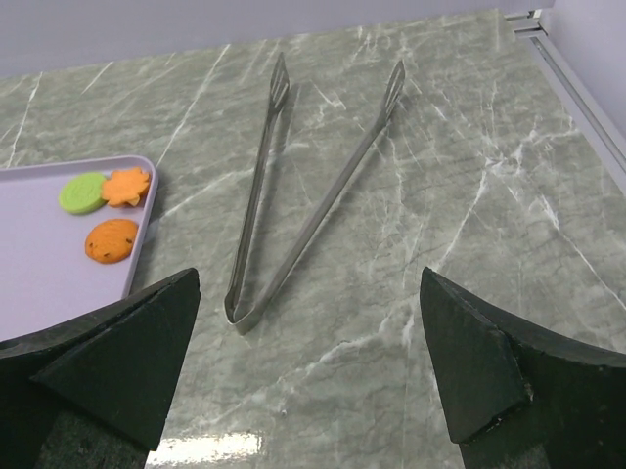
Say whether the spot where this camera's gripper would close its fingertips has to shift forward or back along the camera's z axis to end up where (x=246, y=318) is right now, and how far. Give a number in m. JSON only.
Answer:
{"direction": "forward", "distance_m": 0.099}

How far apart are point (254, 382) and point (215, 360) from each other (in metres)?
0.031

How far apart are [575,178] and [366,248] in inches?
7.00

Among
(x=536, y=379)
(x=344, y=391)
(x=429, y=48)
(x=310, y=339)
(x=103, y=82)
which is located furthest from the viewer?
(x=103, y=82)

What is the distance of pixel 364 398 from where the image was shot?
0.226 m

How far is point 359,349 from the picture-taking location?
0.795 feet

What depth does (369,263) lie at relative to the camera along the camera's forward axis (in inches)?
10.90

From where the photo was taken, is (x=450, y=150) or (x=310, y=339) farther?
(x=450, y=150)

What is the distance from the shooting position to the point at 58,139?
39.9cm

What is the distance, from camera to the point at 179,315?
0.131m

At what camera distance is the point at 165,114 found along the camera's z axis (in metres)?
0.402

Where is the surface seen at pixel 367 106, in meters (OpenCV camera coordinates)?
(0.046, -0.123, 0.375)

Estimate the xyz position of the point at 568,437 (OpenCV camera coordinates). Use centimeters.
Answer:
(4.0, 3.3, 6.1)

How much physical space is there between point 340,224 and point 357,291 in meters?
0.059

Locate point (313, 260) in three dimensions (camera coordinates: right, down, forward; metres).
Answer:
(-0.005, 0.021, 0.283)

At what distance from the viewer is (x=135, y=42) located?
0.463 metres

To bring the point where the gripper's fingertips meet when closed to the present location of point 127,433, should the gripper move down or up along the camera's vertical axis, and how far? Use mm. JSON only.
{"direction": "down", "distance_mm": 33}

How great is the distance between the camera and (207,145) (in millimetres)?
368

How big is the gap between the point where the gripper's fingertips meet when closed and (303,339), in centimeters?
11.3

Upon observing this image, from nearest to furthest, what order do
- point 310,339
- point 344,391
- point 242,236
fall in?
point 344,391, point 310,339, point 242,236

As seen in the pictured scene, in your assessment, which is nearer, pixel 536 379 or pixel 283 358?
pixel 536 379

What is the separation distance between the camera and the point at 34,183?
359 millimetres

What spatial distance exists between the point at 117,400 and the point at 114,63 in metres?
0.501

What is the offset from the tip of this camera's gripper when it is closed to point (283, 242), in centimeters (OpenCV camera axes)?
(-2.3, -1.0, 14.6)

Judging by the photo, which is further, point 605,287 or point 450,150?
point 450,150

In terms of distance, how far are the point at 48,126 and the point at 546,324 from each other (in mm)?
501

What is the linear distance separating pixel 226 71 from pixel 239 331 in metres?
0.312
